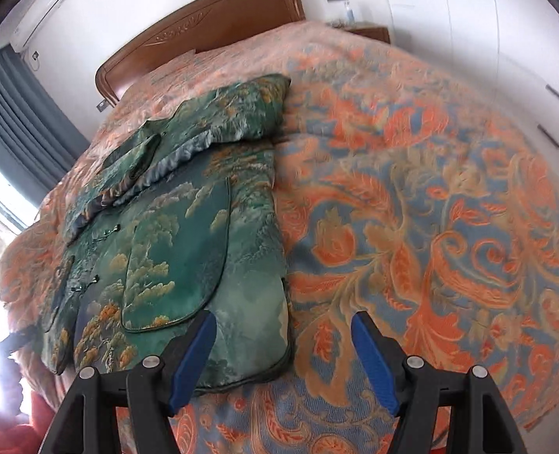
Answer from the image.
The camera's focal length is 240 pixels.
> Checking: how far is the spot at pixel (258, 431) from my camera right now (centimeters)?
11.5
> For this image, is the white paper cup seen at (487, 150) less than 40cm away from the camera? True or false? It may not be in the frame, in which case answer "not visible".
not visible
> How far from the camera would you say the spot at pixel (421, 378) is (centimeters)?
5.6
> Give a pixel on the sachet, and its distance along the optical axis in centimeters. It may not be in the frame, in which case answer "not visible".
not visible
